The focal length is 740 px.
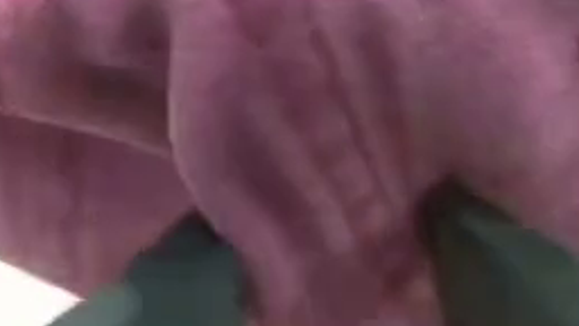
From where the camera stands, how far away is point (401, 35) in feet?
0.268

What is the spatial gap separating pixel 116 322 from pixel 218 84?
0.090 ft

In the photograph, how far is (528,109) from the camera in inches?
3.50

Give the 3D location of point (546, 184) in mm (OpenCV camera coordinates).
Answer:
(33, 3, 96)

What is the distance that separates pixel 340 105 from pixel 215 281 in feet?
0.080

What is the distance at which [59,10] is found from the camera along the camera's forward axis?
0.265 feet

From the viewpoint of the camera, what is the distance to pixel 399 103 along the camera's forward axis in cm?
8.6

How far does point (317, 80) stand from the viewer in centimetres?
8.3

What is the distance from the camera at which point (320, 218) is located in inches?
3.65

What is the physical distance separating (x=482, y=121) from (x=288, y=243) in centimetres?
2.8

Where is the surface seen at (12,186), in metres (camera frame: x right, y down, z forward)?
(-0.040, 0.003, 0.106)

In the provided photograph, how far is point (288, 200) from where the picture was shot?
0.090 m

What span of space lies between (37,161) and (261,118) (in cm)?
3.8

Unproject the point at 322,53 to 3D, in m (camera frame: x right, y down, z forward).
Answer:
(0.004, -0.012, 0.081)

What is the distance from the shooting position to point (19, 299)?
50.7 centimetres

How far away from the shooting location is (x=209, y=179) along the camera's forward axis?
0.281 ft

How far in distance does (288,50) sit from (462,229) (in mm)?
31
